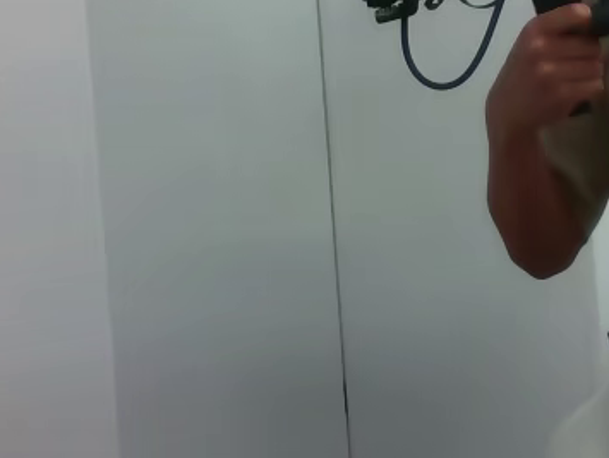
Prompt: How far is the surface at (62, 74) from me, looking through this camera in m? A rough figure will do.
Response: 0.8

Prompt: Judging by depth only, is the surface at (211, 307) nearer to the viewer than the surface at (587, 23)?
Response: nope

Prompt: what is distance of the surface at (158, 433) to the camera
Answer in m. A rough figure will do.
Response: 1.4

Prompt: Estimate the distance that separates the surface at (587, 23) and the surface at (211, 307). Answer in m. A rough figure will do.
Response: 0.8

